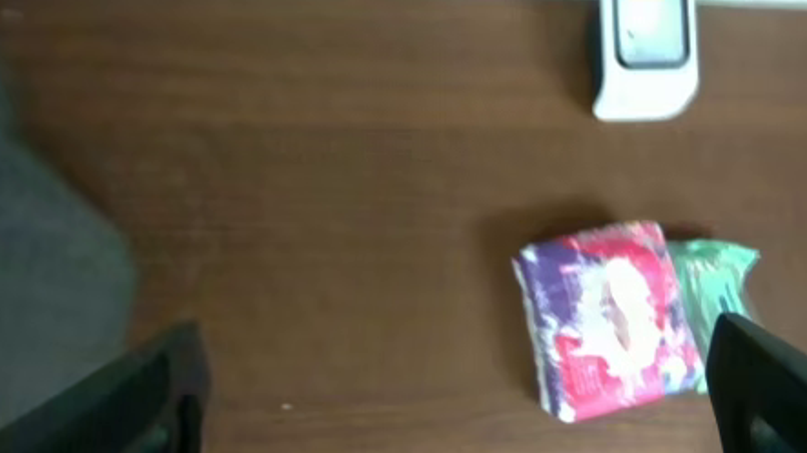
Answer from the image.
**Question:** Given the gripper's current pointing direction, how far ahead of the fingertips is the grey basket at (6, 266) in cm?
**Answer:** 16.6

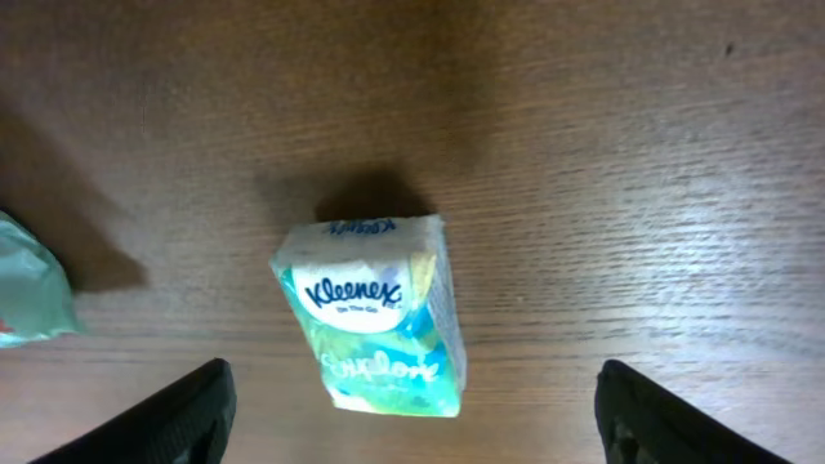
**Question:** Given the gripper's current pointing direction, how far ahead of the fingertips is the green packet at (39, 317) in cm?
**Answer:** 7.1

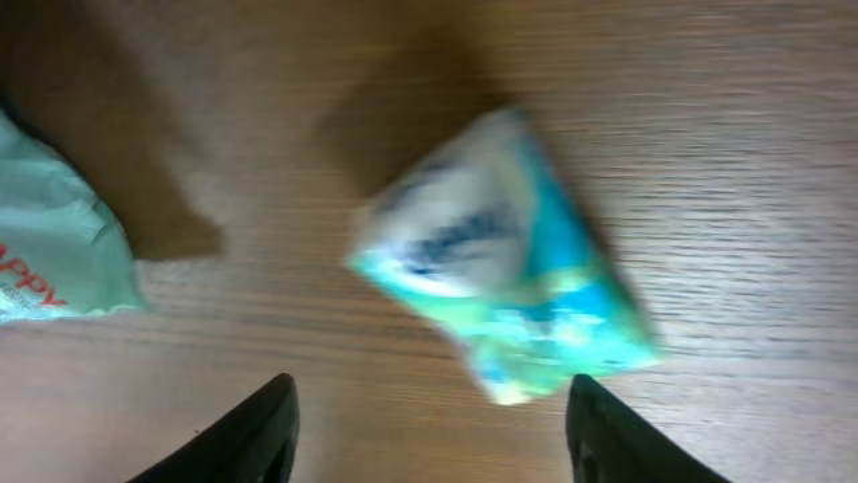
**Question:** Given the gripper's current pointing direction, how far ahead of the fingertips is the green packet at (67, 263) in cm?
**Answer:** 5.3

